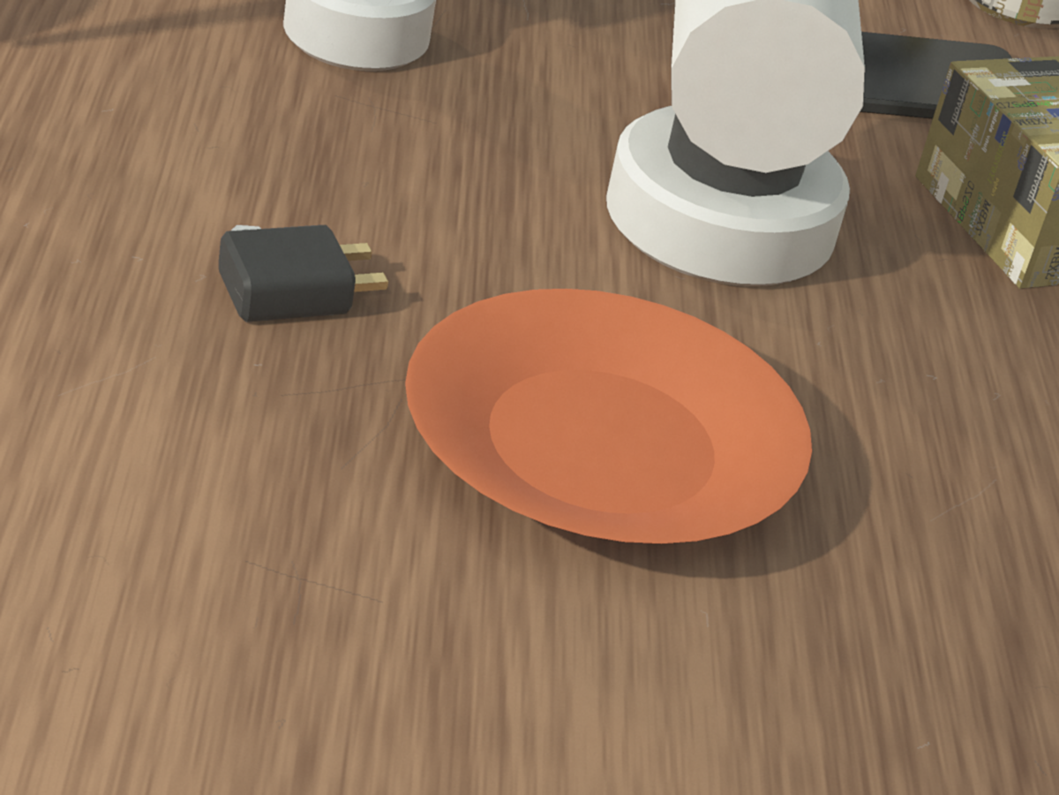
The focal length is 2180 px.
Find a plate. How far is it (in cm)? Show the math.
Position in the image: (608, 415)
Endpoints: (406, 380), (811, 451)
Size in pixels = √((811 − 406)² + (451 − 380)²) = 411 px
Physical size ≈ 15.7 cm
Distance from the camera = focal length × physical size ÷ size in pixels = 2180 × 15.7 ÷ 411 = 83.3 cm
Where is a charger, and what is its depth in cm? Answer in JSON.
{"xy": [292, 272], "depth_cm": 87.2}
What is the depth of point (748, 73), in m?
0.904
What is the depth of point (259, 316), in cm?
87.3
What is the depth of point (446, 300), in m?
0.913
